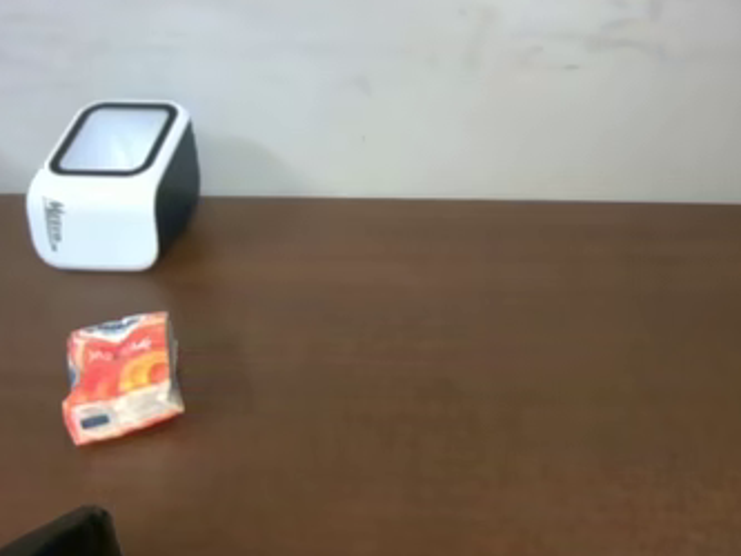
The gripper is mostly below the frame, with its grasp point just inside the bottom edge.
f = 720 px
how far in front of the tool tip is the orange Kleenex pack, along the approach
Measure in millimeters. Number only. 222
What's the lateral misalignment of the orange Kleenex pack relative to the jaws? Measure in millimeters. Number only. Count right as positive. -168
